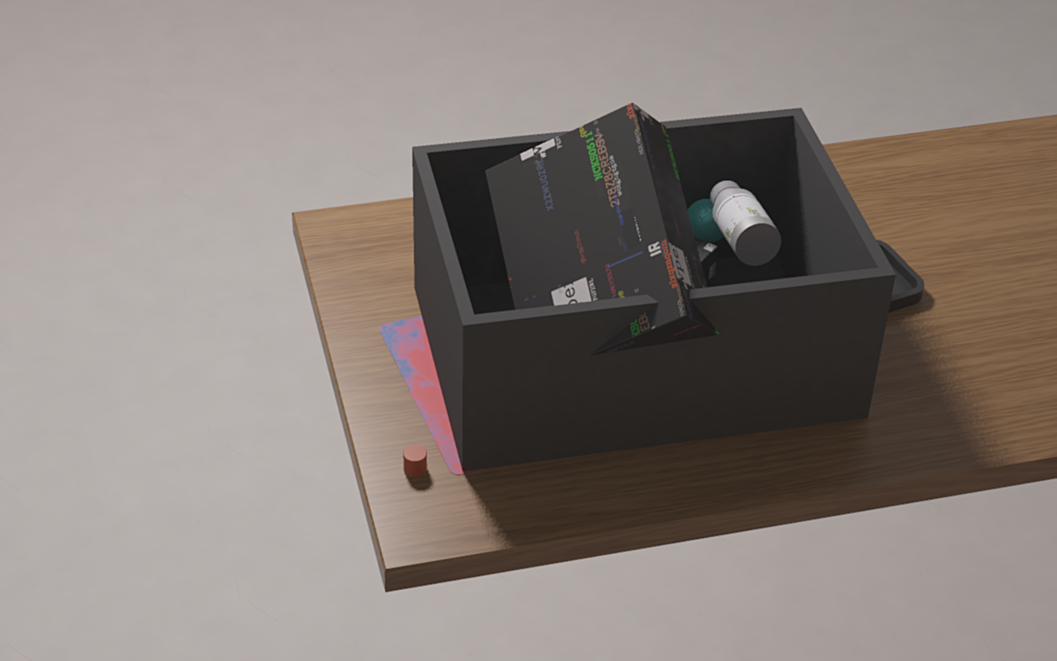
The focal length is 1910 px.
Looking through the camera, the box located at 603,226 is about 1.66 meters away.
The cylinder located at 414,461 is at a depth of 1.67 meters.
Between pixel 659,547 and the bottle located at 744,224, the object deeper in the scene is pixel 659,547.
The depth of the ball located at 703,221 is 1.82 meters.
